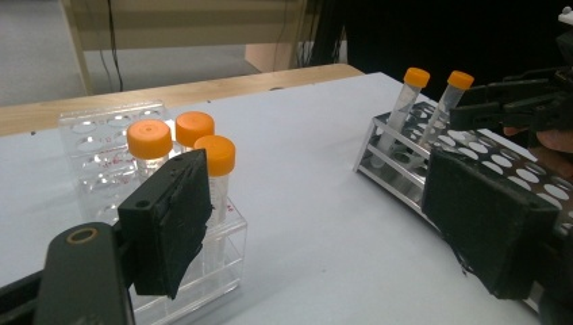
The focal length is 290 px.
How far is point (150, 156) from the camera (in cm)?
14.3
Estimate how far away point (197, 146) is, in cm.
14.3
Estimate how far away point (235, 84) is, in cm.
52.2
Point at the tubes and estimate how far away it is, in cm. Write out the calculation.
Pixel: (195, 133)
Edge pixels: (176, 130), (214, 130)
Apparent span = 214 − 176 = 38 px
Real span ≈ 2.0 cm
Depth = focal length × real span ÷ apparent span = 290 × 2.0 ÷ 38 = 15.3 cm
